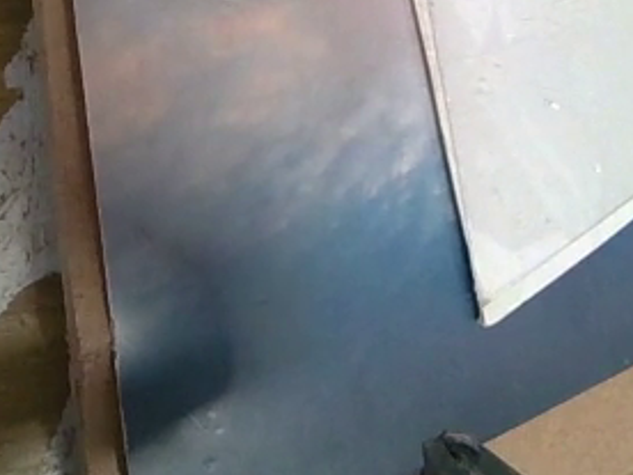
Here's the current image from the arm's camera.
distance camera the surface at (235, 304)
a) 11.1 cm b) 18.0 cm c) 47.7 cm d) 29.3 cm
a) 11.1 cm
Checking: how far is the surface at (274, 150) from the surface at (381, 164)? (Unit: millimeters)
18 mm
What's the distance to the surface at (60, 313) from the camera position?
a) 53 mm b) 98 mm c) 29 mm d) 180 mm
b) 98 mm
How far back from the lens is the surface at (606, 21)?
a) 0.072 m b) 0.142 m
b) 0.142 m
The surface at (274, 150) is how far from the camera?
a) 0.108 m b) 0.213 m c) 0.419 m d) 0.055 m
a) 0.108 m
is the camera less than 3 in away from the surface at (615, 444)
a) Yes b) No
b) No
